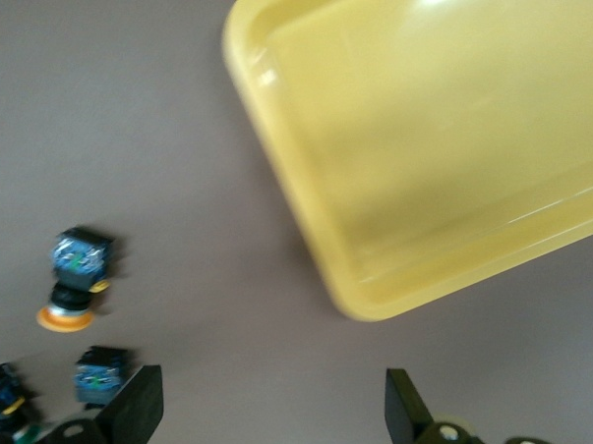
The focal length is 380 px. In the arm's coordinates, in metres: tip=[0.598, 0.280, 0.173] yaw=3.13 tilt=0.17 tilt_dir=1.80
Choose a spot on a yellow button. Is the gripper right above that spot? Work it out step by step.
Yellow button: pixel (75, 280)
Where the gripper would land: (279, 249)
Error right in the picture ~ -0.161 m
Error up in the picture ~ -0.012 m
Picture right, in the arm's axes = (cos(yaw), sin(yaw)) = (cos(3.13), sin(3.13)) = (-1.000, 0.012)
Picture up, in the arm's axes = (-sin(yaw), cos(yaw)) = (-0.012, -1.000)
Move = error right * picture right + error up * picture up = -0.161 * (-1.000, 0.012) + (-0.012) * (-0.012, -1.000) = (0.161, 0.010) m
Goal = tip + move = (0.598, 0.280) + (0.161, 0.010) = (0.759, 0.290) m
Distance to move = sqrt(0.161**2 + 0.010**2) = 0.161 m
Lined up (within 0.02 m)? 0.161 >= 0.02, so no
